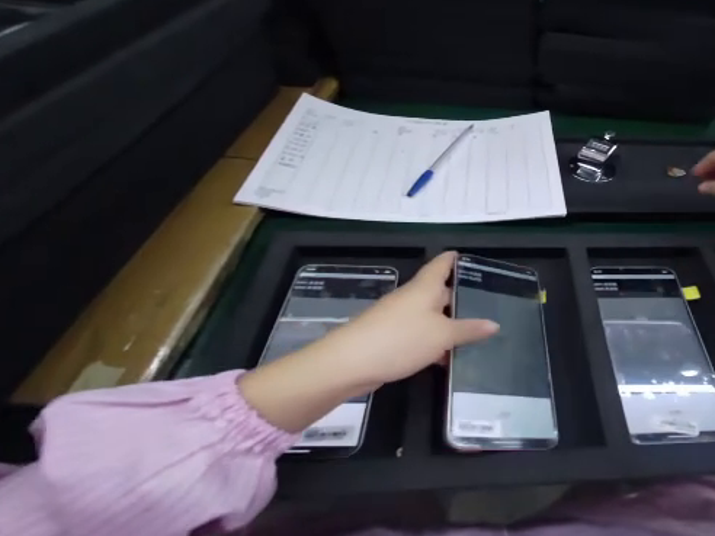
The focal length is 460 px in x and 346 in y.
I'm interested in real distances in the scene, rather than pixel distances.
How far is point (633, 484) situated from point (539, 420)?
0.27 m

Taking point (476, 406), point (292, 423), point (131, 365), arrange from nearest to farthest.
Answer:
point (292, 423) → point (476, 406) → point (131, 365)

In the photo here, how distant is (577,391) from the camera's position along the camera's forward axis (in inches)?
11.64

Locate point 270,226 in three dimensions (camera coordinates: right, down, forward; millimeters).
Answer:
(-72, -51, 450)

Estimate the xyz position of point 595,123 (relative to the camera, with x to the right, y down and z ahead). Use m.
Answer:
(0.299, -0.246, 0.520)

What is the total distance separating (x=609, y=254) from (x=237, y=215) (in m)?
0.32

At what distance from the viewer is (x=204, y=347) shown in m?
0.40

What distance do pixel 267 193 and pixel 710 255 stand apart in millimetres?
398

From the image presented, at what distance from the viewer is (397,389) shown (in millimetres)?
317

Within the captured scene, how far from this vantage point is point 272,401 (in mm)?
248

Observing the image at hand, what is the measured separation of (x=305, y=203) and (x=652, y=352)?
334mm

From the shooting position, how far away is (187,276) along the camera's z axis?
41.5 cm

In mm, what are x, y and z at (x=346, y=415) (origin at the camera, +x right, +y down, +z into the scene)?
(-2, 116, 330)

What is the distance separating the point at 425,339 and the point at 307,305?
13.4 centimetres

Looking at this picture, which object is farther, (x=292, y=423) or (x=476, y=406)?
(x=476, y=406)

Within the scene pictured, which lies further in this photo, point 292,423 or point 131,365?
point 131,365

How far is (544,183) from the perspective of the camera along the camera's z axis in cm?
41.2

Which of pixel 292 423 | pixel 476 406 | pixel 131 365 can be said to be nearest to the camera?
pixel 292 423

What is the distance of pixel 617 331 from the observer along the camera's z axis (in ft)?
1.05

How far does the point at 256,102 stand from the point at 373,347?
0.42 m

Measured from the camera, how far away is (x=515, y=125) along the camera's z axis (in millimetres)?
488

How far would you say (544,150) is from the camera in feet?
1.45
